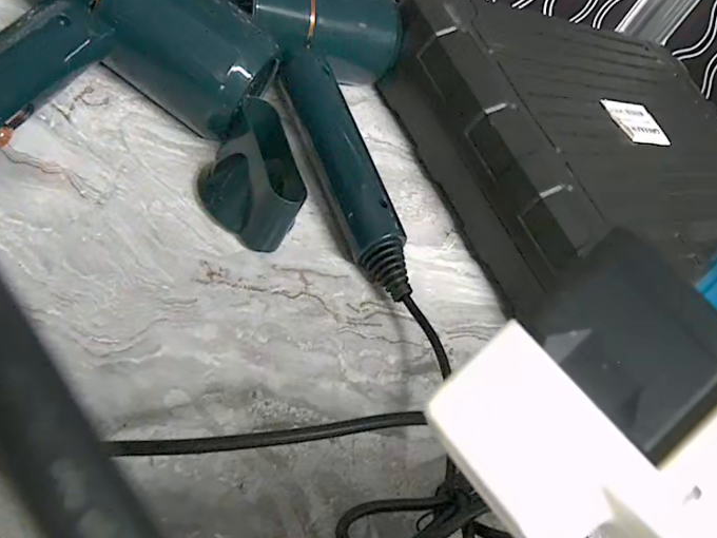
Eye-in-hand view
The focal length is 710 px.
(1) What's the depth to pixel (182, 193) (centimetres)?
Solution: 38.3cm.
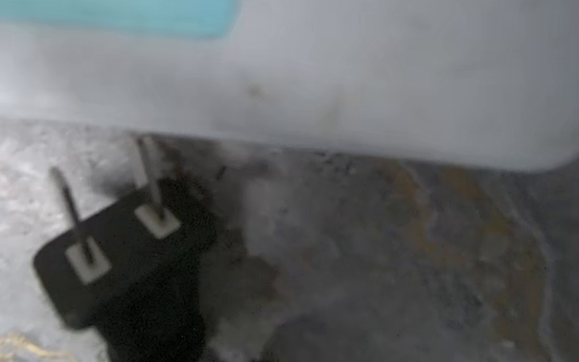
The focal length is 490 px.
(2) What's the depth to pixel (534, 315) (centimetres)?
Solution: 10.9cm.
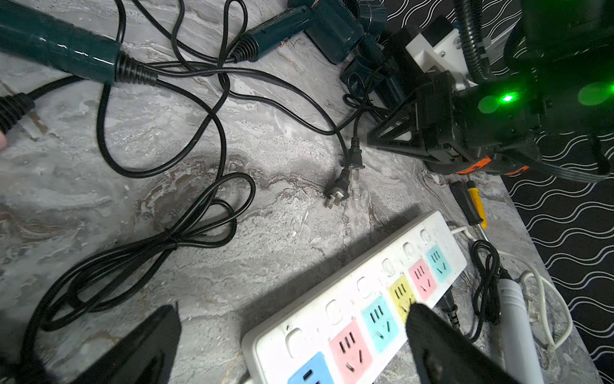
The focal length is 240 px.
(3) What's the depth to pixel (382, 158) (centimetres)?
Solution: 37.7cm.
